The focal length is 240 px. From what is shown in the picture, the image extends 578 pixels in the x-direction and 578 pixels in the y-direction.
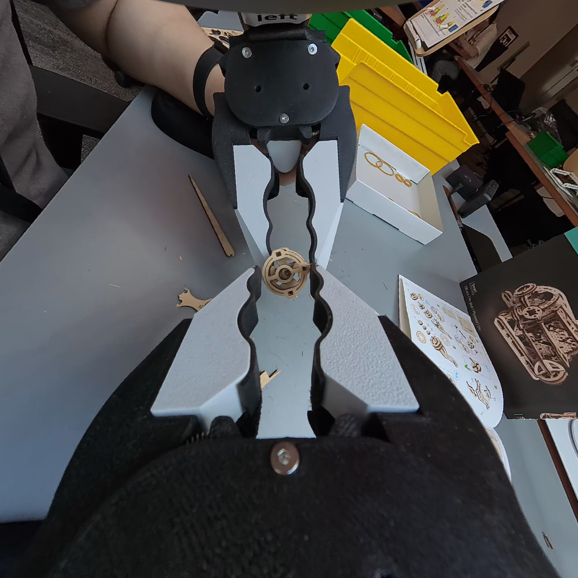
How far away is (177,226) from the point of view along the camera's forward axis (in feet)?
0.740

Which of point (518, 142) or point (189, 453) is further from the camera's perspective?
point (518, 142)

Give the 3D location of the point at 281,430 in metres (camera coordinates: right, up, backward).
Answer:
(-0.006, -0.108, -0.186)

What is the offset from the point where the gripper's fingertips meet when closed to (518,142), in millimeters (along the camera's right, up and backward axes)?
(1528, 959, -1457)

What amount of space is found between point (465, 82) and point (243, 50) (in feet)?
10.319

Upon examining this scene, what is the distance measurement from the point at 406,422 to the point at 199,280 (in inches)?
7.48

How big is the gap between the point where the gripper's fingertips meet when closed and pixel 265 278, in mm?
15

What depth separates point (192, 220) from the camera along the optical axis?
236 millimetres

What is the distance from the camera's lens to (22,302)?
0.154 meters

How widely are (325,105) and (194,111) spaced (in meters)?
0.198

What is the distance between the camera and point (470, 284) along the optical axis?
0.383 metres

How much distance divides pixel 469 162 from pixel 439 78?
108.4 cm

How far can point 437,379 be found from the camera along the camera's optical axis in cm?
7.1

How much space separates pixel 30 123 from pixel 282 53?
215mm

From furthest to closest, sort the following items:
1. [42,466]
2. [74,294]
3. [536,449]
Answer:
[536,449] → [74,294] → [42,466]

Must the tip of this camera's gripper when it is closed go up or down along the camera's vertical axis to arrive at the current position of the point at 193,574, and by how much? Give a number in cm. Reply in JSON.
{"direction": "down", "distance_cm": 5.7}

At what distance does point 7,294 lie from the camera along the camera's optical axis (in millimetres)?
153

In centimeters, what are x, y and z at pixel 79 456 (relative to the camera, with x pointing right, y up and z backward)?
(-4.7, -3.7, -5.4)

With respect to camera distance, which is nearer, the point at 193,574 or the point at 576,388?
the point at 193,574

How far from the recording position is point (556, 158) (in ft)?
5.431

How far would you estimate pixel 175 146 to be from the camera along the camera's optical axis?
269mm

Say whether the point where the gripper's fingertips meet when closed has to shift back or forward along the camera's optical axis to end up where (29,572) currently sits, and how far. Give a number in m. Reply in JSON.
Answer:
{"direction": "back", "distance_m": 0.113}

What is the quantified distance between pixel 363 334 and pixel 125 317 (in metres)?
0.170

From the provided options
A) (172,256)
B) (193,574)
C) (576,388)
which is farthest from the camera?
(576,388)

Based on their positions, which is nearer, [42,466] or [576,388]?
[42,466]

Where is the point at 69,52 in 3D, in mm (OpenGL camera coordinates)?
(-1117, 1204, -1234)

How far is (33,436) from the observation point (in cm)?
13.1
